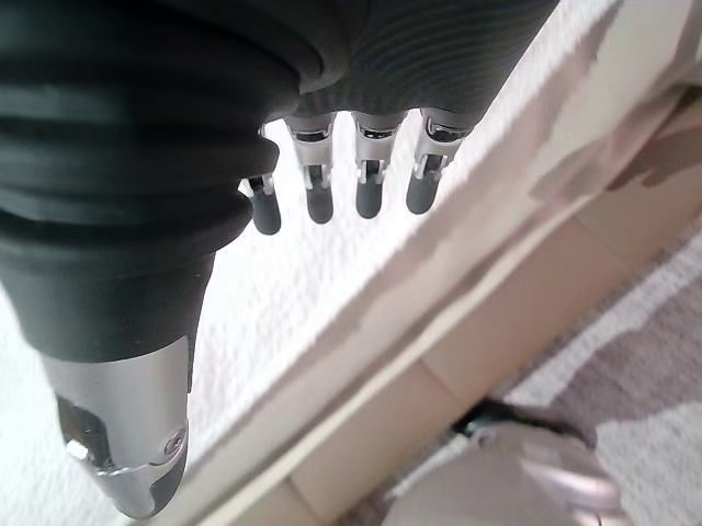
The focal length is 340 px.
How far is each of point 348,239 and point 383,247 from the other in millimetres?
27

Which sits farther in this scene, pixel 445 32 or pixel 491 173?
pixel 491 173

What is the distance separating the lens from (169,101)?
0.148 ft

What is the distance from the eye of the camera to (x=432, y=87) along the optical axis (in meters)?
0.087

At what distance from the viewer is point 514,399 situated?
55.4 cm

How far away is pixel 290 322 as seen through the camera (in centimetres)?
26.7

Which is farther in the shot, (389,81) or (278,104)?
(389,81)

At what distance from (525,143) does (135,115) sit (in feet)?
0.860

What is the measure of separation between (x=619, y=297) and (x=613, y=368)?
0.113 meters

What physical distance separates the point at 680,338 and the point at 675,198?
0.293m

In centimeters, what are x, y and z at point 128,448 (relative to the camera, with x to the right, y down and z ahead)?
(-3.9, 3.2, 6.6)

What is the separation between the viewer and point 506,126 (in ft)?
0.751

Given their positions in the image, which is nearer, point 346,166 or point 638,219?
point 346,166

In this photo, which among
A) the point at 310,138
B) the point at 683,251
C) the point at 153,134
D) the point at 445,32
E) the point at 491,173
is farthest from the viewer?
the point at 683,251

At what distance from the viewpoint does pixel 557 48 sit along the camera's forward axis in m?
0.222

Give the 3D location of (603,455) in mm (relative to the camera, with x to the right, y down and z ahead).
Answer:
(409, 270, 526)

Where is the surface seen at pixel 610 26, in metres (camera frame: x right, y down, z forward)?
(0.175, -0.159, 0.217)

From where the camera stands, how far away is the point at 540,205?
29.8 centimetres

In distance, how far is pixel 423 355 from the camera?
0.374 metres

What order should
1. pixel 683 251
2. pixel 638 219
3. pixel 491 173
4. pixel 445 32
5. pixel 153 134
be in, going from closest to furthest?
pixel 153 134
pixel 445 32
pixel 491 173
pixel 638 219
pixel 683 251

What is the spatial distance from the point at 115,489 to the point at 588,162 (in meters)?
0.366

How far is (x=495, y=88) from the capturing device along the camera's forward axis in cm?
9.3

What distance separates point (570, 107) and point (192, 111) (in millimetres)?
281
